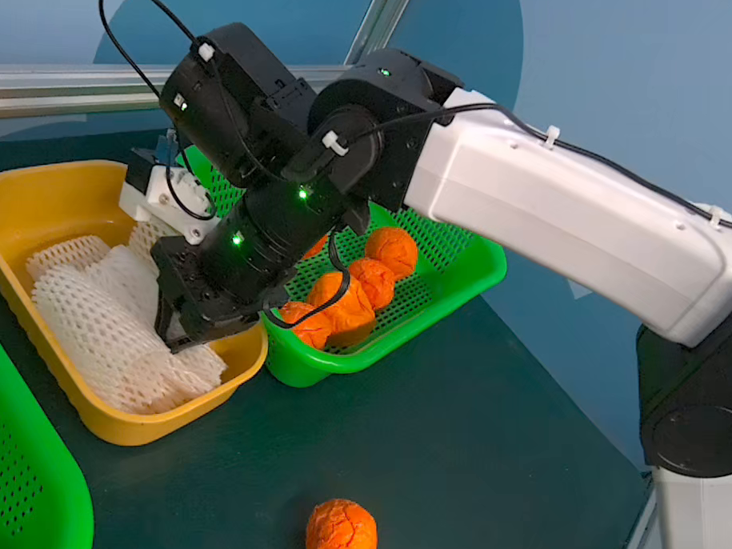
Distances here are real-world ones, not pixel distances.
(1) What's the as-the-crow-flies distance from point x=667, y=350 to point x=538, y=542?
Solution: 333 mm
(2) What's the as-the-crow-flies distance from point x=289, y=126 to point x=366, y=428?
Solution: 319 mm
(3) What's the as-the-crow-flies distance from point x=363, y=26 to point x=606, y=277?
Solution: 647 mm
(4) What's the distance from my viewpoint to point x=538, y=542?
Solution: 549 mm
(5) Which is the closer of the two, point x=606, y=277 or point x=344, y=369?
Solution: point x=606, y=277
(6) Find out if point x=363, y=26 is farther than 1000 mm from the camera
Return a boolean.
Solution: false
